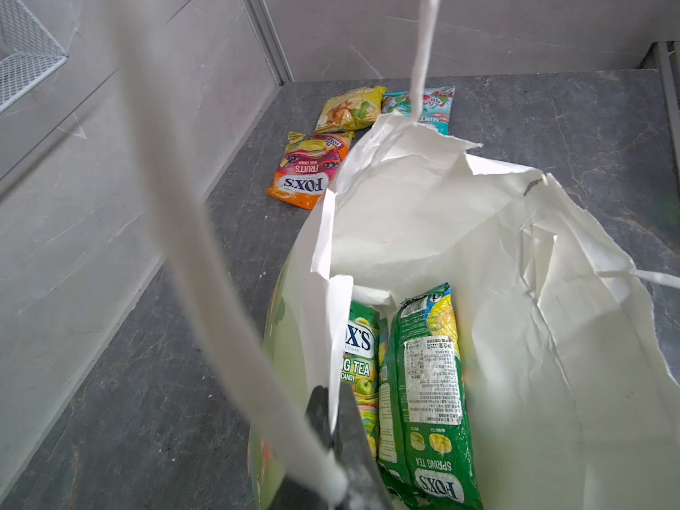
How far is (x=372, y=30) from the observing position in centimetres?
59.2

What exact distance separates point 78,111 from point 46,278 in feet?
0.746

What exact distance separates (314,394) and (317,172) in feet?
1.454

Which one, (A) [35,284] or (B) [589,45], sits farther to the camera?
(B) [589,45]

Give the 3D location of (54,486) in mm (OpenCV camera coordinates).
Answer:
(-369, 279, 377)

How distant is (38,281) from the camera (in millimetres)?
394

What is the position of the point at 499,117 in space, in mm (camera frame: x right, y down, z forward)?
(265, -216, 476)

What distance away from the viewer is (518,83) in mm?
500

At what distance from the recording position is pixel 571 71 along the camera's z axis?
52.8 cm

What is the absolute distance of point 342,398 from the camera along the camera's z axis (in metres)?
0.082

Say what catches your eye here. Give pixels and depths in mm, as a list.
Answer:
- yellow pouch (349, 109): 511 mm
- orange pouch (308, 175): 499 mm
- teal pouch (434, 109): 487 mm

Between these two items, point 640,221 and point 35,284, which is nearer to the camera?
point 640,221

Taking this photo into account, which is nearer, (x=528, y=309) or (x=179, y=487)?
(x=528, y=309)

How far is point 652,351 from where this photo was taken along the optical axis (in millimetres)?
160

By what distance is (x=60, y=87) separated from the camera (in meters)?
0.371

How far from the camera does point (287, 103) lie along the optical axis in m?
0.660

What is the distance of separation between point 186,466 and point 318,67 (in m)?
0.773

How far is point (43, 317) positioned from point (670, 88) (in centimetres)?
95.9
